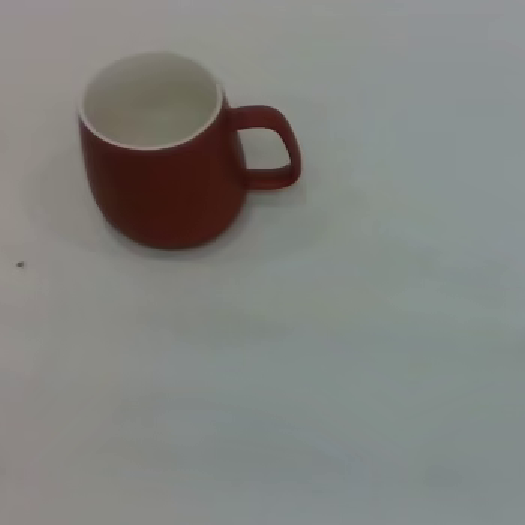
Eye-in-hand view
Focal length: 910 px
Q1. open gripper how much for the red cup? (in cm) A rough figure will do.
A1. 9

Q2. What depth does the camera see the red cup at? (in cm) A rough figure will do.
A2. 49

